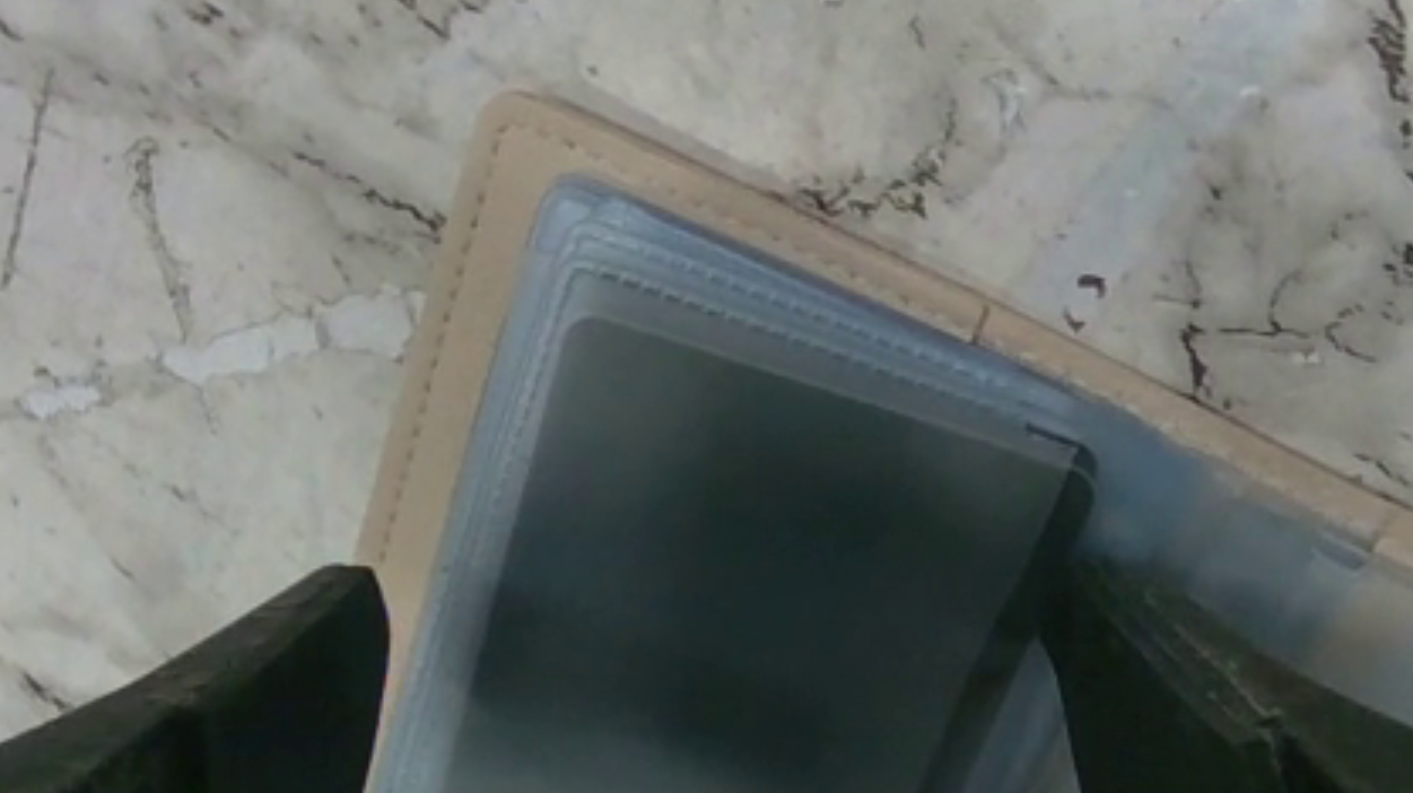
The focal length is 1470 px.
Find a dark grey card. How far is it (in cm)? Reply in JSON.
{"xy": [777, 540], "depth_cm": 15.7}
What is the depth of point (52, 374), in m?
0.201
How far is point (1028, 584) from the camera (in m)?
0.153
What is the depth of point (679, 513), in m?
0.159
